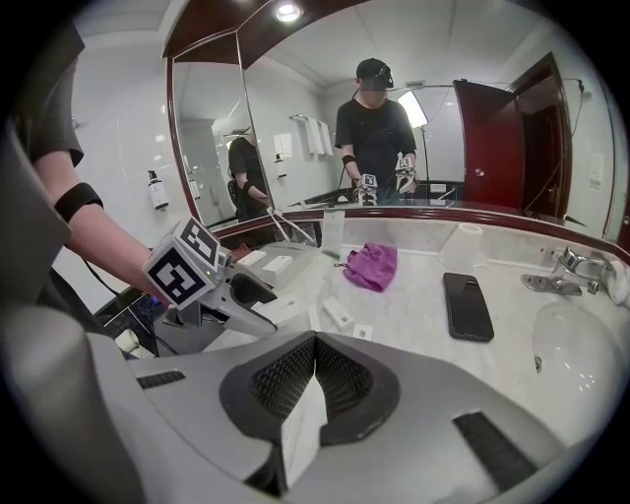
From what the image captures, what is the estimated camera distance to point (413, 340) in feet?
0.621

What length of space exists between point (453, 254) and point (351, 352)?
0.399 meters

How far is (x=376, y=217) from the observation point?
0.420 metres

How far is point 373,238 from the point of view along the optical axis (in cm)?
45.9

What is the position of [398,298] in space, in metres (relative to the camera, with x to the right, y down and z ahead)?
(0.165, 0.088, 0.271)

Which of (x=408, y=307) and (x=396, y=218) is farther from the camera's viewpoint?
(x=396, y=218)

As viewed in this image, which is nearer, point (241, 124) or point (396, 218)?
point (396, 218)

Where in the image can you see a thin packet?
(300, 433)

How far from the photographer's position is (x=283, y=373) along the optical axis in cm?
7.0

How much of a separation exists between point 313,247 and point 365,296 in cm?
23.2

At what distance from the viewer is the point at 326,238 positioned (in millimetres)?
480

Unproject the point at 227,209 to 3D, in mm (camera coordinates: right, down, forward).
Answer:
(-1103, -573, 1646)

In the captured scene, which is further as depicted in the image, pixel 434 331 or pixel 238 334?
pixel 238 334

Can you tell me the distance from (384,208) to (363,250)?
5.72 inches

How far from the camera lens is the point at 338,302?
27.8cm

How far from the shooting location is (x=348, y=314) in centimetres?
24.7

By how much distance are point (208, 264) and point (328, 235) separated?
1.210ft

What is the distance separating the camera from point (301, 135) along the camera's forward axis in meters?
1.134
